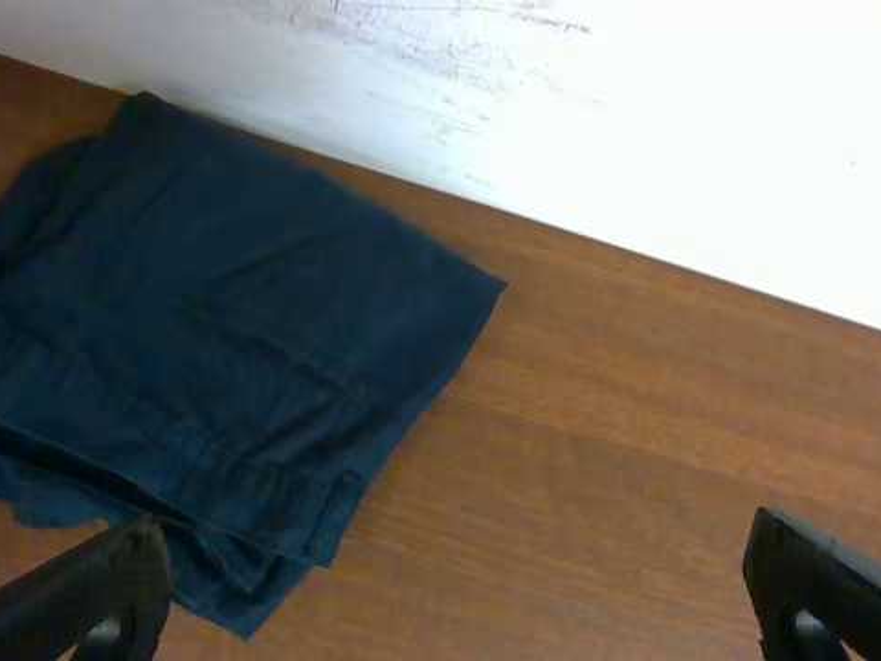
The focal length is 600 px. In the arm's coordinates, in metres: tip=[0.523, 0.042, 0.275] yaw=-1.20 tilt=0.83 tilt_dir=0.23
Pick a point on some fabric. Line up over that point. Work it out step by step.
Fabric: pixel (186, 347)
Where the gripper would land: (384, 554)
Gap right in the picture ≈ -0.121 m
Gap up in the picture ≈ 0.109 m
Picture right, in the arm's axes = (cos(yaw), sin(yaw)) = (cos(-1.20), sin(-1.20)) = (0.362, -0.932)
Picture up, in the arm's axes = (-sin(yaw), cos(yaw)) = (0.932, 0.362)
Move = gap right · picture right + gap up · picture up = -0.121 · (0.362, -0.932) + 0.109 · (0.932, 0.362) = (0.058, 0.152) m
New position = tip + move = (0.523, 0.042) + (0.058, 0.152) = (0.581, 0.194) m
Length of the move = √(0.058² + 0.152²) = 0.163 m
Lined up already (within 0.02 m)? 0.163 ≥ 0.02, so no
